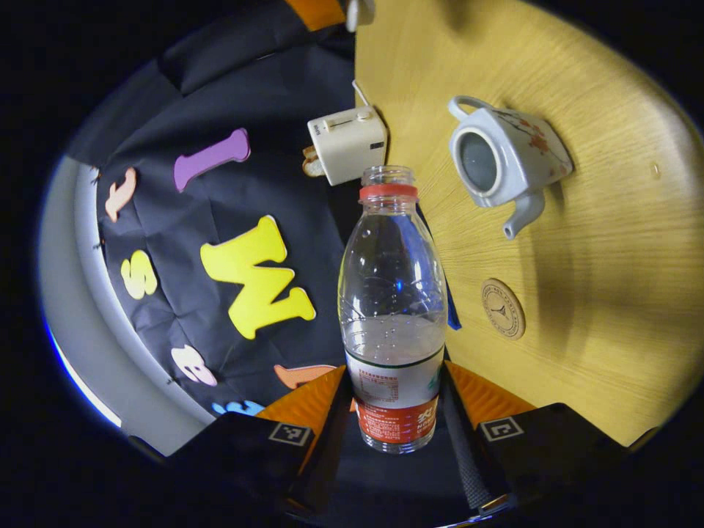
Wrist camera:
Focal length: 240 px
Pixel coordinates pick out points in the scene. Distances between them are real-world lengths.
Query: How distant is point 337,362 from point 474,381? A rough figure will do.
Result: roughly 61 cm
Query: How far away does point 315,134 sit from the point where this was shot? A rough figure will do.
Result: roughly 37 cm
Query: Tell me how far into the scene point 417,232 sits, measured from the camera. A rough figure will do.
Result: roughly 11 cm
Query: From where this photo was taken, how far away is point 336,438? A rough figure will do.
Result: roughly 8 cm
Query: How far away does point 383,417 sit from the point where this was shot? A rough figure will do.
Result: roughly 11 cm
